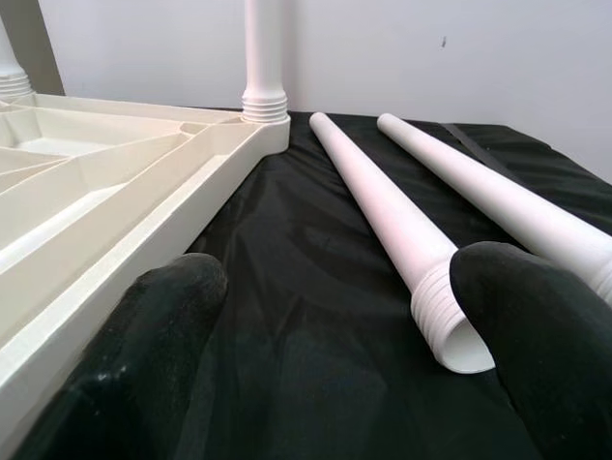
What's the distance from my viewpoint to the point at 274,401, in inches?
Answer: 6.8 in.
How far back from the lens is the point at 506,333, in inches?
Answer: 3.1 in.
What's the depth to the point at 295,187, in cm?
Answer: 38.9 cm.
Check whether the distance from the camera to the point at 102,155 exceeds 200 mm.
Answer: Yes.
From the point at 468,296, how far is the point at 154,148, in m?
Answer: 0.350 m.
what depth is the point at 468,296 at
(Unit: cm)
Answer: 9.2 cm.
